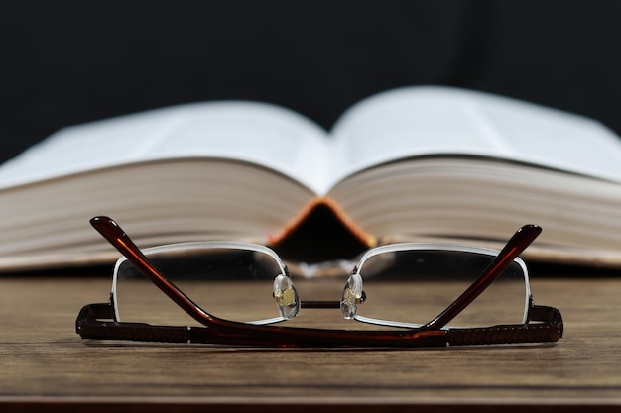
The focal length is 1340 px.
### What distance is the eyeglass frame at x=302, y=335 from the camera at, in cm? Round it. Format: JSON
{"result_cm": 36}

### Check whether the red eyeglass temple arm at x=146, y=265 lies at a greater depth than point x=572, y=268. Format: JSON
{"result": false}

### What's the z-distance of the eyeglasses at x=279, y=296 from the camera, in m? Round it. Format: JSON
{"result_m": 0.37}

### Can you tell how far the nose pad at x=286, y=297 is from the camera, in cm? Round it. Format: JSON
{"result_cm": 37}

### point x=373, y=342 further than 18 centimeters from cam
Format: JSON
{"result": true}

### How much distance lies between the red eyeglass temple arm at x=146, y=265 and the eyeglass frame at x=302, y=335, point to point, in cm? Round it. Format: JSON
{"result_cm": 5}

